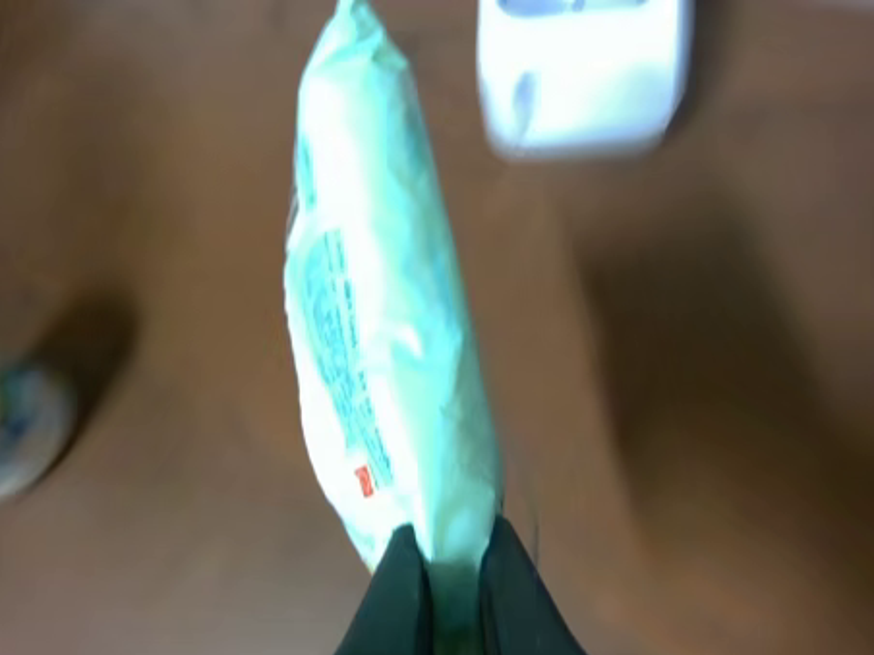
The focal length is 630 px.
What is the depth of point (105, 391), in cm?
32.8
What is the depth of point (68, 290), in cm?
36.4
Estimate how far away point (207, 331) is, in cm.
32.8
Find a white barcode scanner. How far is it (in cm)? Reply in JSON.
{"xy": [586, 72], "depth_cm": 26.9}
